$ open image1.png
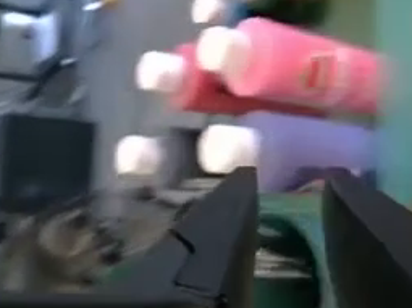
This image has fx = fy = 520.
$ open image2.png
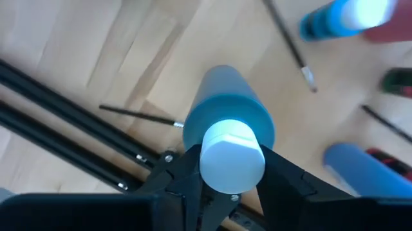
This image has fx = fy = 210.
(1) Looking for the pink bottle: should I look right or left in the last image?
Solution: Right.
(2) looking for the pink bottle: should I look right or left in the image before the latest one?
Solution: Right.
